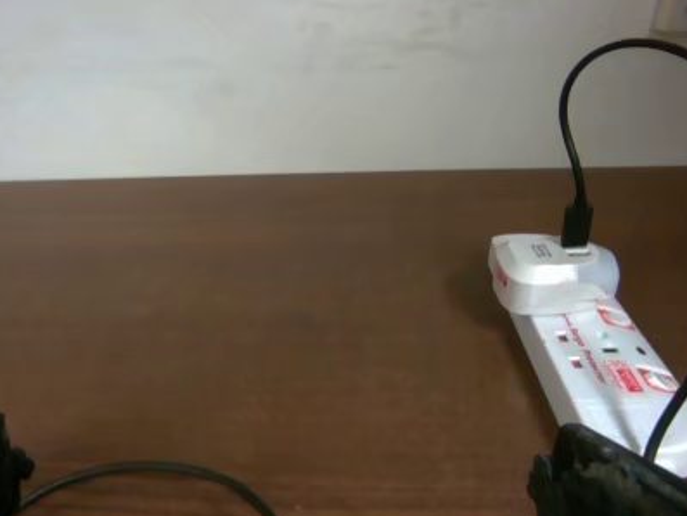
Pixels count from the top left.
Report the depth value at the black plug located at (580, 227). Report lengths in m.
0.364 meters
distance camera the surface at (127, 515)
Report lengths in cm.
26.6 centimeters
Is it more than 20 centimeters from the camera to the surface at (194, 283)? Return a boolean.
true
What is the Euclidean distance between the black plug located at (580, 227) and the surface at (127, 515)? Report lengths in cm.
30.6 centimeters
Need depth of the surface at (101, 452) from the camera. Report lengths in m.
0.297 meters
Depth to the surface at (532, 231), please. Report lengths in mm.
516 millimeters
